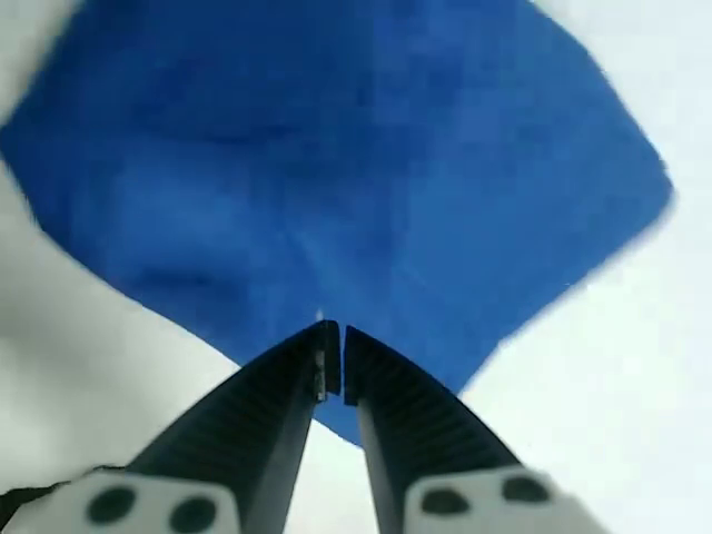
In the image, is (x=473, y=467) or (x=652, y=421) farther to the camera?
(x=652, y=421)

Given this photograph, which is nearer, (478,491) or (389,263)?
(478,491)

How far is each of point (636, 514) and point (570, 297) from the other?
120 mm

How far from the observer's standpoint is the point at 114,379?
199mm

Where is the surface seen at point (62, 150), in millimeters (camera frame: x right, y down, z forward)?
(-100, -39, 167)

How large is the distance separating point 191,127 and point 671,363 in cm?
20.1

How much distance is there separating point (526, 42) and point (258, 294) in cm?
12.4

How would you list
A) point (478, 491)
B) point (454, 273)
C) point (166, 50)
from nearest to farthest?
point (478, 491) < point (166, 50) < point (454, 273)

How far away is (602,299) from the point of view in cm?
19.0

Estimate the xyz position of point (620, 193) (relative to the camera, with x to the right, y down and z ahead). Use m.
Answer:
(0.088, -0.026, 0.175)

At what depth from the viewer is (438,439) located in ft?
0.294

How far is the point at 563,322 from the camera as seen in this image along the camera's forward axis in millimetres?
193

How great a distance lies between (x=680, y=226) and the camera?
179 millimetres

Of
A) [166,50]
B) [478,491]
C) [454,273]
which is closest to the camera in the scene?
[478,491]

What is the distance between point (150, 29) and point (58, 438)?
166mm

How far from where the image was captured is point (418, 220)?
178 mm

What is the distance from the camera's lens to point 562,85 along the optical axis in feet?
0.530

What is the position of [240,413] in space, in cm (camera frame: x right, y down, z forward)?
(-2.4, 2.8, 9.7)

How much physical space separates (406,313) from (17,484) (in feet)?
0.608

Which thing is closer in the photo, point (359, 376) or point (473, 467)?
point (473, 467)

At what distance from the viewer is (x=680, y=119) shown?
0.166 meters

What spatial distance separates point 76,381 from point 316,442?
0.324 feet

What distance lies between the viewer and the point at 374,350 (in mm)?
122
